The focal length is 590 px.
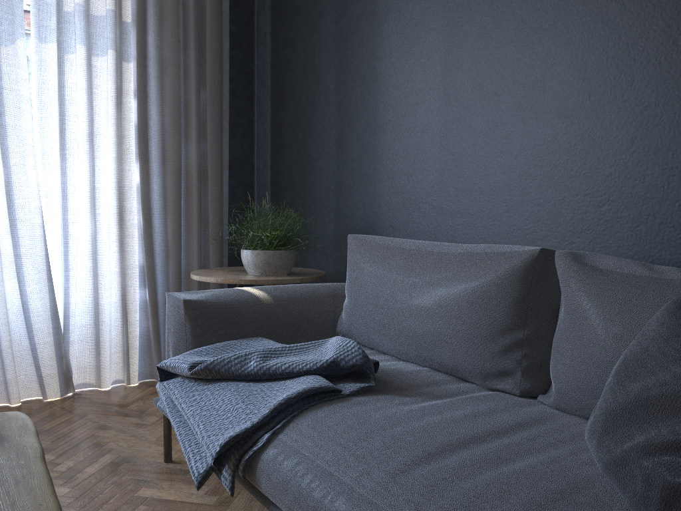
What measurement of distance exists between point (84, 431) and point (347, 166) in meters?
1.56

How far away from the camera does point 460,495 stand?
99 centimetres

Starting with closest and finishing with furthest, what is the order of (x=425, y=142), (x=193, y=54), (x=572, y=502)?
(x=572, y=502)
(x=425, y=142)
(x=193, y=54)

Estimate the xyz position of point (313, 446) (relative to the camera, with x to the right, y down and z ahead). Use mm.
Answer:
(-57, 387, 1256)

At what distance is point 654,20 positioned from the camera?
1510mm

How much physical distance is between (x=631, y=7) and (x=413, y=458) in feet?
4.26

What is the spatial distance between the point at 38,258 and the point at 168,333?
106cm

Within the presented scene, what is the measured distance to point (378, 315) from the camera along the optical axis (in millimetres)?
1853

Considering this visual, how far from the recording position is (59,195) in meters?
2.74

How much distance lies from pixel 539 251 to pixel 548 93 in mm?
589

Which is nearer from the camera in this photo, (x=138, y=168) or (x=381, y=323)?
(x=381, y=323)

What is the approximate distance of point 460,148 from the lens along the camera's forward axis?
2091 mm

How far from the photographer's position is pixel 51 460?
6.76 feet

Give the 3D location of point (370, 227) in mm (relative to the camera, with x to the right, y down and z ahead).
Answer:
(128, -163, 2553)

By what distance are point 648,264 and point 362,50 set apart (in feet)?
5.40

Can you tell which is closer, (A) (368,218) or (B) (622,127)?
(B) (622,127)

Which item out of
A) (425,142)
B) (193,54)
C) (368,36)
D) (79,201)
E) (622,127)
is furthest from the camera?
(193,54)

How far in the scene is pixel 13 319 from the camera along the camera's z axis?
2658mm

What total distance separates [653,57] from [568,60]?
0.83 feet

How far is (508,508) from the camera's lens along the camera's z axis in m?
0.94

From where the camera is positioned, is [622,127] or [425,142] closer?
[622,127]

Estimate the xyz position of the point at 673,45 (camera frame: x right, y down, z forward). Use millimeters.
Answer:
(831, -547, 1472)

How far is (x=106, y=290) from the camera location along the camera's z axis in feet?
9.35
